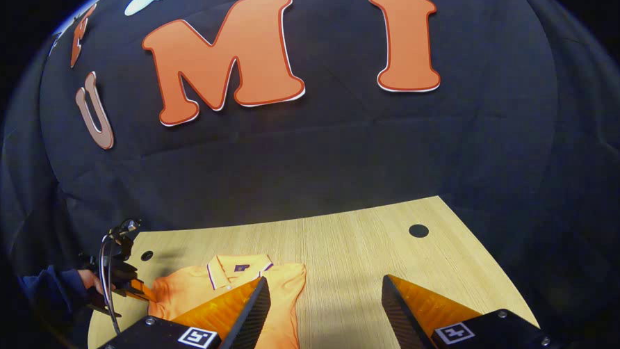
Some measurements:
What distance is the spot at pixel <144, 122> from the camera at (mm)? Leave out the unit. Answer: 439
Distance from camera: which is greater, the spot at pixel <253, 331> or the table near <359, 259>? Answer: table near <359, 259>
Is the spot at pixel <354, 57> less than 780 mm from the camera? Answer: yes
